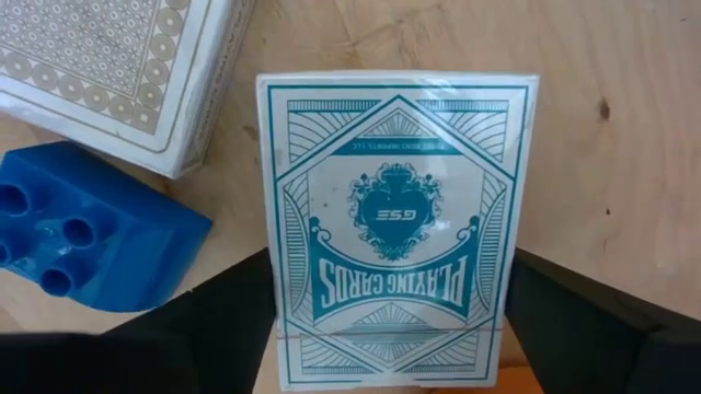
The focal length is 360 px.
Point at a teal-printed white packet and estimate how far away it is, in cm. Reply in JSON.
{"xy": [395, 146], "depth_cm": 8.4}
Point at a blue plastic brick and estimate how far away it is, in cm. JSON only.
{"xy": [101, 240], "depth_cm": 8.9}
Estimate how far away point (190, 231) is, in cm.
10.0
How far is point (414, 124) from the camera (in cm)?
8.2
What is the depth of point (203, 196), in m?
0.11
